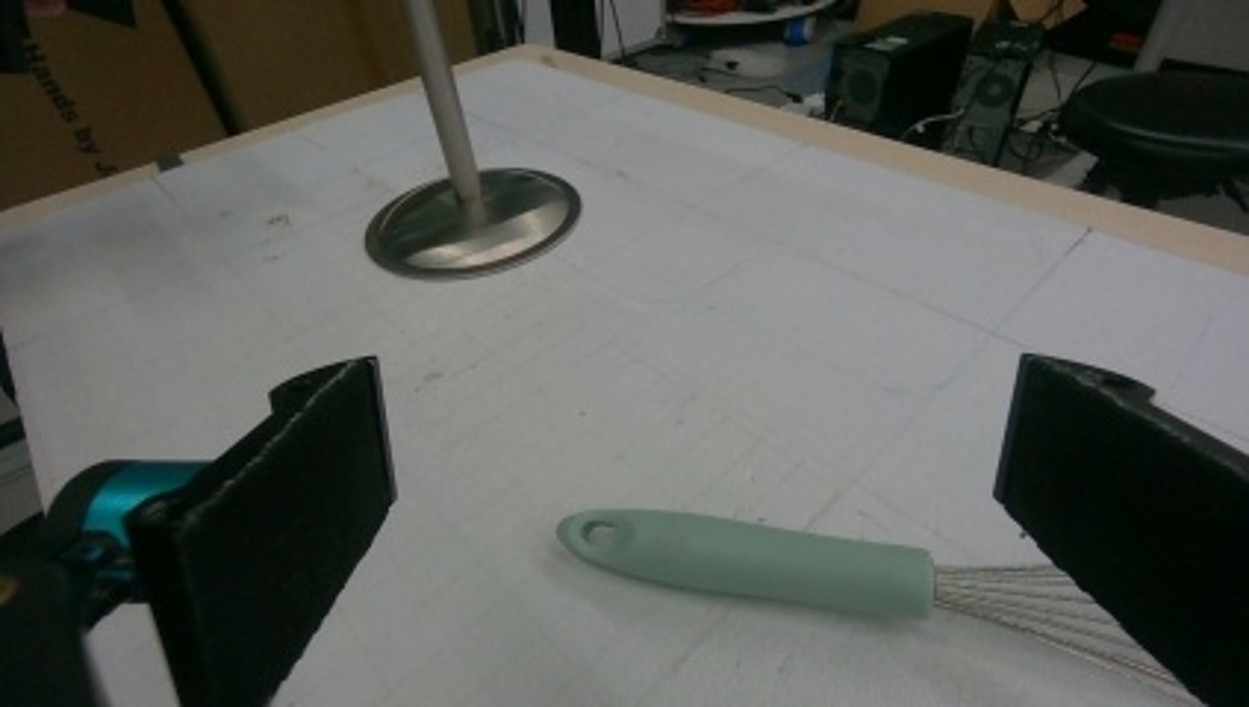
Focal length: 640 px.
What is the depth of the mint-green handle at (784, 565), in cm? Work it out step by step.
Actual size ≈ 12.5 cm
Endpoints: (557, 530), (933, 588)
Apparent size = √((933 - 557)² + (588 - 530)²) = 380 px
Depth = focal length × actual size / apparent size = 640 × 12.5 / 380 = 21.1 cm
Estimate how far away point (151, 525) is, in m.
0.05
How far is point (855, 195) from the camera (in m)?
0.42
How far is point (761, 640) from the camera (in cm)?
20.8
